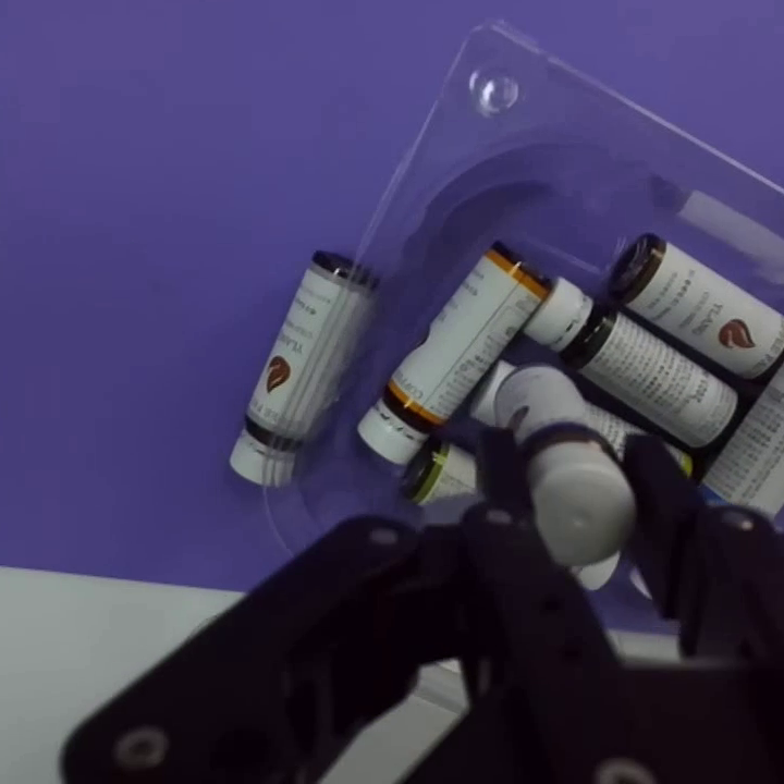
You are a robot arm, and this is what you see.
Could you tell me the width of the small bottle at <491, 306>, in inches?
0.9 inches.

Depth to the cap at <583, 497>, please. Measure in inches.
6.1 inches.

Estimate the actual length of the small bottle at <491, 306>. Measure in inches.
3.1 inches.

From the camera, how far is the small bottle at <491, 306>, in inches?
9.9 inches.

